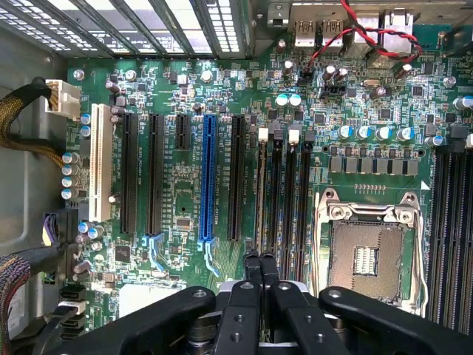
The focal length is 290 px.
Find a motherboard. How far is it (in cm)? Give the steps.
Position in the image: (205, 162)
Endpoints: (65, 185), (435, 170)
Size in the image = √((435 - 65)² + (185 - 170)²) = 370 px
Actual size ≈ 26.9 cm
Distance from the camera = focal length · actual size / size in the image = 290 · 26.9 / 370 = 21.1 cm
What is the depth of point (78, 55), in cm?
21.6
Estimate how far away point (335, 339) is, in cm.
7.4
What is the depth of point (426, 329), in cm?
8.0
